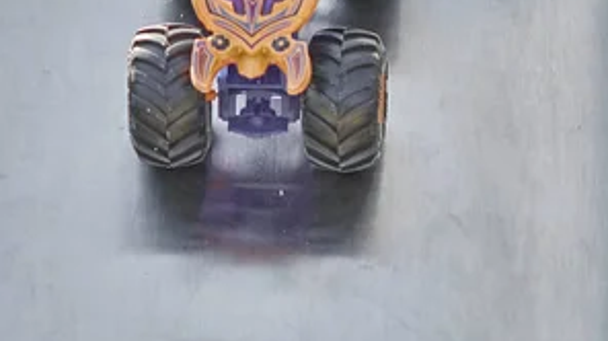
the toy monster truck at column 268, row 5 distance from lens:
1.6 metres
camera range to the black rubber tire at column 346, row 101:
1.7 metres
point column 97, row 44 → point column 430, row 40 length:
0.2 metres
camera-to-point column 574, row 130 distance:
1.7 metres
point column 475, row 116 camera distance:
1.7 metres
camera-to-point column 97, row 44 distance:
1.8 metres
